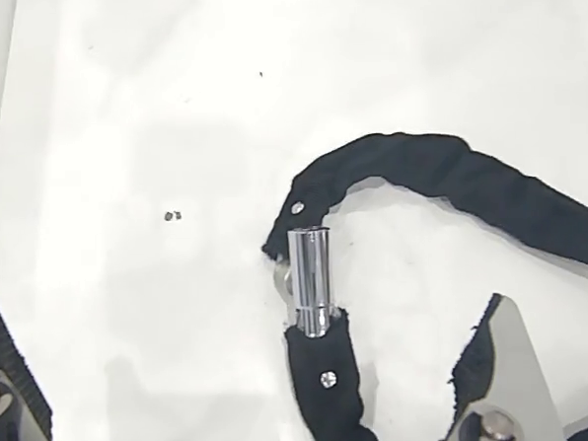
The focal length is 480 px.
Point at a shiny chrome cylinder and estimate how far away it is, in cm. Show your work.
Location: (307, 245)
Edges: (306, 227), (316, 337)
Size in the image = √((316 - 306)² + (337 - 227)²) = 110 px
True size ≈ 4.8 cm
Distance from the camera = focal length · true size / size in the image = 480 · 4.8 / 110 = 20.9 cm
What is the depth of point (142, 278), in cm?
24.7
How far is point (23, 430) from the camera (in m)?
0.08
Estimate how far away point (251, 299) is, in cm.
24.0
